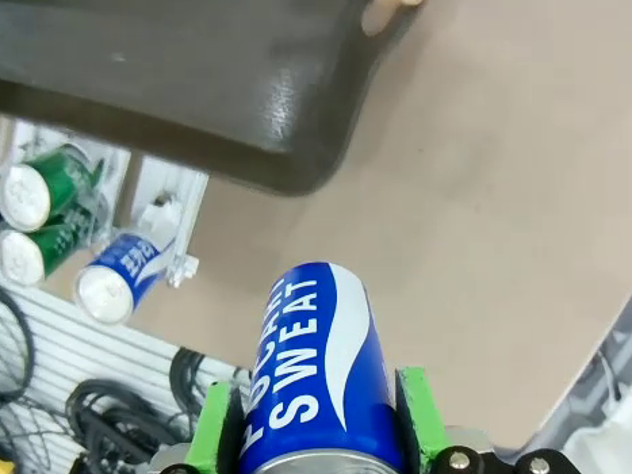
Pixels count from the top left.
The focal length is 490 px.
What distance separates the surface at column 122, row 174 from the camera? 46.0 centimeters
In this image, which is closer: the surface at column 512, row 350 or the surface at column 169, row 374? the surface at column 512, row 350
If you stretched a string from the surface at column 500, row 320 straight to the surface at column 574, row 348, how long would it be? 11.4 centimeters
